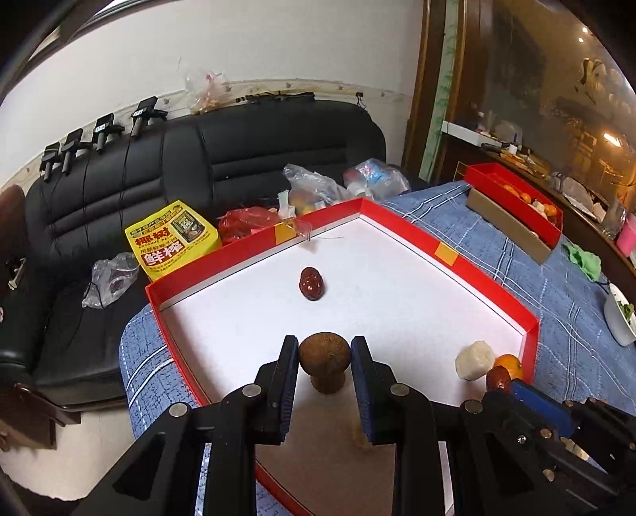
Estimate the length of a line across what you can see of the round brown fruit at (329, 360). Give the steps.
Real size ≈ 2.4 cm
Edges: (307, 373), (350, 348)
Size in the image = √((350 − 307)² + (373 − 348)²) = 50 px
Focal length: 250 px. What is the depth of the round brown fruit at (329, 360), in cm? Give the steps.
Depth = focal length × real size / size in the image = 250 × 2.4 / 50 = 12.0 cm
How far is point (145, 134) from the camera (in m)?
0.645
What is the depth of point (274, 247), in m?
0.228
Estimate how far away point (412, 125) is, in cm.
109.2
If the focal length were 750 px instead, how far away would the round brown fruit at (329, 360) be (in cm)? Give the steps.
Depth = focal length × real size / size in the image = 750 × 2.4 / 50 = 36.0 cm
